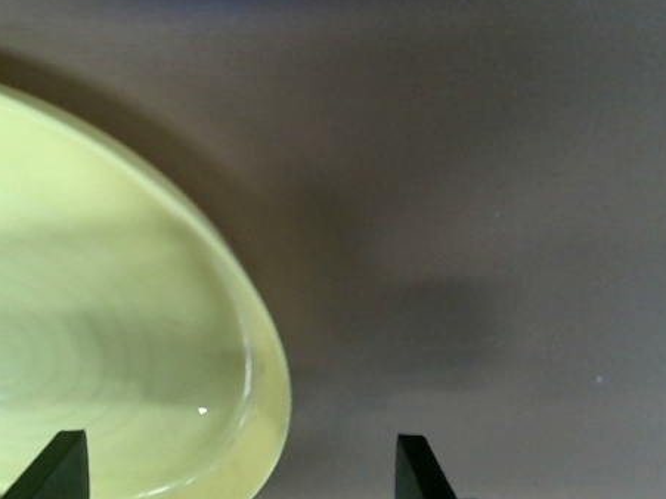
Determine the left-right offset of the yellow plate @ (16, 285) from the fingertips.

It's 6.3 cm left.

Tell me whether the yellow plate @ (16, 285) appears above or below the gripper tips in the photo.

In the photo, the yellow plate @ (16, 285) is above the gripper tips.

